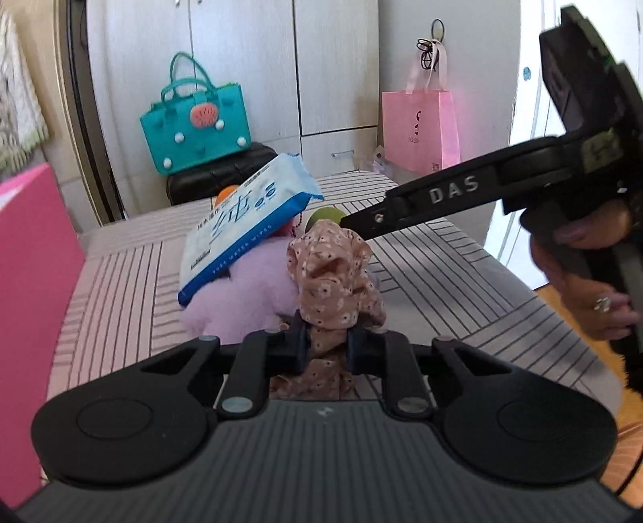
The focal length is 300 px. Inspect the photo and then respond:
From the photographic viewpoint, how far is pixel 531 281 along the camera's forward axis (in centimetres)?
97.4

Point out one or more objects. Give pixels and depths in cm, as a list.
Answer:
- pink bag (422, 128): 80.8 cm
- wipes pack (245, 225): 18.9 cm

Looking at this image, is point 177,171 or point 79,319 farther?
point 177,171

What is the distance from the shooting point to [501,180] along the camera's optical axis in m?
0.102

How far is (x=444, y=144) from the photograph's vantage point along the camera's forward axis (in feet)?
2.461

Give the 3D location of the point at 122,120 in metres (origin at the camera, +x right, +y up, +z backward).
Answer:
(-0.648, 0.411, -0.745)

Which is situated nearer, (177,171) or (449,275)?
(449,275)

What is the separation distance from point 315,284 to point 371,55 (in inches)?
45.83

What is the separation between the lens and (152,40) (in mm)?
650

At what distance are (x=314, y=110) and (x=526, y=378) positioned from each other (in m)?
1.107

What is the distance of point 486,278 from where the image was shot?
0.217m

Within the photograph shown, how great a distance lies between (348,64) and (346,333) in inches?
43.86

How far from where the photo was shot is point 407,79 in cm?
91.1

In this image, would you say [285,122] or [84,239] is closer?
[84,239]

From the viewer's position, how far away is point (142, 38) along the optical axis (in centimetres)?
63.0

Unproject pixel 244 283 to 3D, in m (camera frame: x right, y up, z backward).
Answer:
(-0.046, -0.020, -0.172)

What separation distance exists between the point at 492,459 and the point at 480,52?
2.808 ft

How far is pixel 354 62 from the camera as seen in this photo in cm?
97.1
